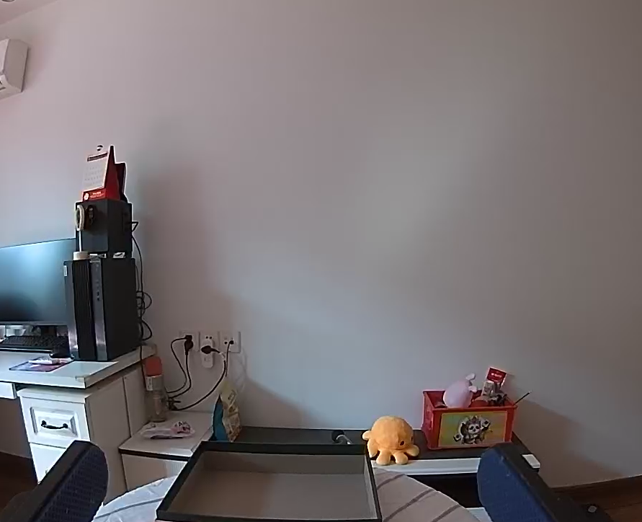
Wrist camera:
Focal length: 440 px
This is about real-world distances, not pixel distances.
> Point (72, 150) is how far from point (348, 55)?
About 4.3 ft
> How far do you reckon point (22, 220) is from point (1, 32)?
About 4.1 ft
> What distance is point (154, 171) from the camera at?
About 5.8 ft
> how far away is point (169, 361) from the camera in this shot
About 5.6 ft
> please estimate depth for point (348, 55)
About 5.7 ft
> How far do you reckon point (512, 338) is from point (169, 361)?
About 4.6 ft
